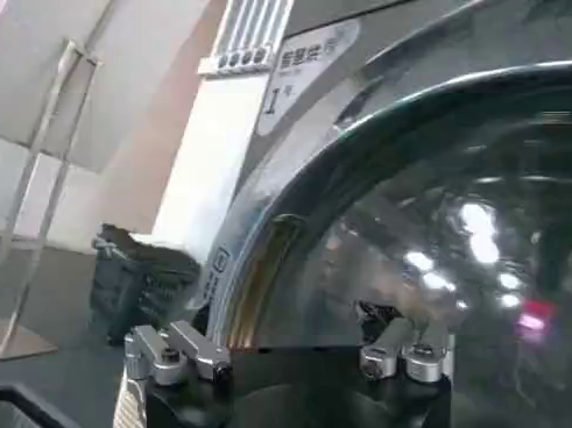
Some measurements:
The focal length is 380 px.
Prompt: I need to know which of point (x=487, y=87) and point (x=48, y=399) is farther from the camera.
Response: Point (x=48, y=399)

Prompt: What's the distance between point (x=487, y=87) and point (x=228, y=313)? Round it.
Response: 27cm

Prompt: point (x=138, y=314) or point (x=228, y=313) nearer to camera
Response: Point (x=228, y=313)

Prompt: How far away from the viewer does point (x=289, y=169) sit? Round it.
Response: 32cm

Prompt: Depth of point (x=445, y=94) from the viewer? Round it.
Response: 25cm

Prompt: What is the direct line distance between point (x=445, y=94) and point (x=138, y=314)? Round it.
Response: 174cm

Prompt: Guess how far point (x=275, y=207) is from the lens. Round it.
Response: 32cm

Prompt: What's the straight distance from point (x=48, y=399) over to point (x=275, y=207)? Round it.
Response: 120cm

